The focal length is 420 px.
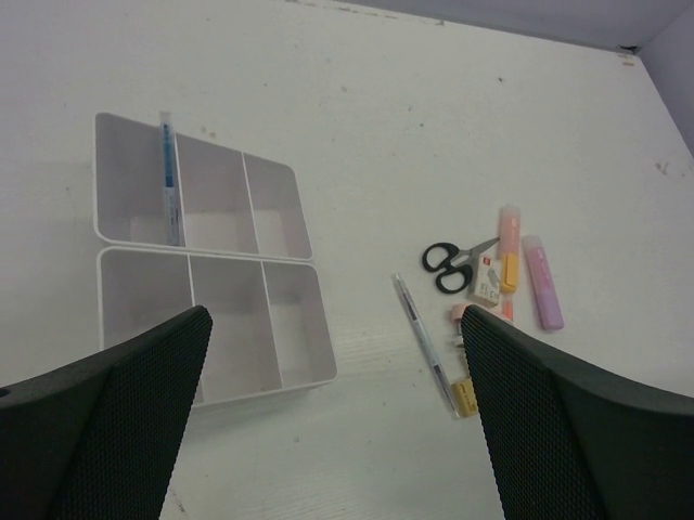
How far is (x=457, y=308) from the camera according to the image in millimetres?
438

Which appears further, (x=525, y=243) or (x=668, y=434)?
(x=525, y=243)

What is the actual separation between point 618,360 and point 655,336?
8.0cm

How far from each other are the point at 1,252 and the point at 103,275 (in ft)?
0.593

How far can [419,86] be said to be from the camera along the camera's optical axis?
22.44 inches

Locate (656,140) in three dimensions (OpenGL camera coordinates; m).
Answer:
(0.513, 0.208, -0.707)

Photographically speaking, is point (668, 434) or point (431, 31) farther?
point (431, 31)

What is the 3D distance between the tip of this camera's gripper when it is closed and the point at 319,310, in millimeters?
191

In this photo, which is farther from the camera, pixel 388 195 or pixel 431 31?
pixel 431 31

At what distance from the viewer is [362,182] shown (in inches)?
18.84

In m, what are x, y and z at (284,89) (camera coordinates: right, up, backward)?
(-0.081, 0.204, -0.493)

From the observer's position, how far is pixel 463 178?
1.741 ft

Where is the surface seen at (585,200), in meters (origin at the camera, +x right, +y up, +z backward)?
(0.325, 0.088, -0.589)

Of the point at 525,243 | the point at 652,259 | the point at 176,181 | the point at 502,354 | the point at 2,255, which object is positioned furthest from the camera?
the point at 652,259

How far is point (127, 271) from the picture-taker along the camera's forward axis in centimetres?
25.7

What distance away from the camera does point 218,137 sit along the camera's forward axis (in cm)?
44.1

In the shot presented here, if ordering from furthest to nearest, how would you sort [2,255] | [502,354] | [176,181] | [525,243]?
[525,243]
[2,255]
[176,181]
[502,354]

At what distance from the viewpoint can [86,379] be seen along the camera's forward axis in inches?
3.31

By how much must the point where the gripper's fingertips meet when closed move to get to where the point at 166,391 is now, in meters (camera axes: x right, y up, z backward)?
(-0.044, -0.011, 0.032)

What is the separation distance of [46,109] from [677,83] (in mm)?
995

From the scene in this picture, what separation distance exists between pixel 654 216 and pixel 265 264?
1.997 feet

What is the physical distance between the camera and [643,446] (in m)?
0.058

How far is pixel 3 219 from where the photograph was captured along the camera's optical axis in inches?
13.62

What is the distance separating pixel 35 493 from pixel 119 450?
0.024 m

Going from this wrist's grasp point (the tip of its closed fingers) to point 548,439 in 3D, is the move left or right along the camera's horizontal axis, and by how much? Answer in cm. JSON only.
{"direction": "right", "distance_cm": 4.8}

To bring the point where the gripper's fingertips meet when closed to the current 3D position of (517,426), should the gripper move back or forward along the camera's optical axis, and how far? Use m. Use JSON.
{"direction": "back", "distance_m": 0.047}

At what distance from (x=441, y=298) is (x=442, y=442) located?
0.470 feet
